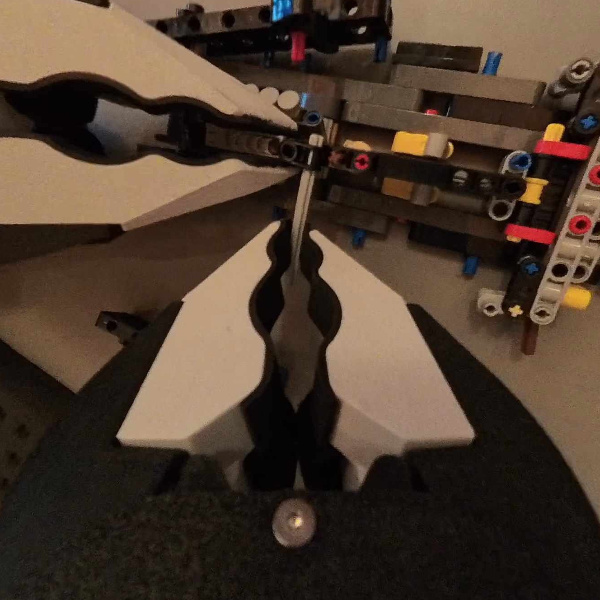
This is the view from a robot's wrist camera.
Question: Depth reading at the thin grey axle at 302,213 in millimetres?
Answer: 131 mm

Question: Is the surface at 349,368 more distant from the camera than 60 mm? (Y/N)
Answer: Y

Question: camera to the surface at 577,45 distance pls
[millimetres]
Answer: 126 mm

